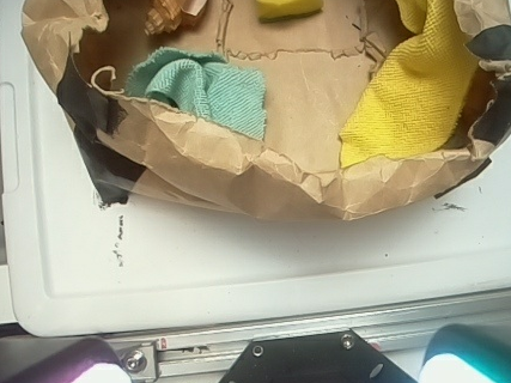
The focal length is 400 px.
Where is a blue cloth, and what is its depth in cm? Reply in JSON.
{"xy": [205, 84], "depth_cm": 25.3}
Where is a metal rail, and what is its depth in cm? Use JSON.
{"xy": [379, 330], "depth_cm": 27.4}
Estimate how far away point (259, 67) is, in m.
0.286
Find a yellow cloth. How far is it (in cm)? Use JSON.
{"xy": [419, 48], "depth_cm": 22.5}
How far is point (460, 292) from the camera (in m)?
0.276
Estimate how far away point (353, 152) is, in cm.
27.1
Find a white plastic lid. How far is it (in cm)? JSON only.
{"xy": [259, 266], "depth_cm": 27.7}
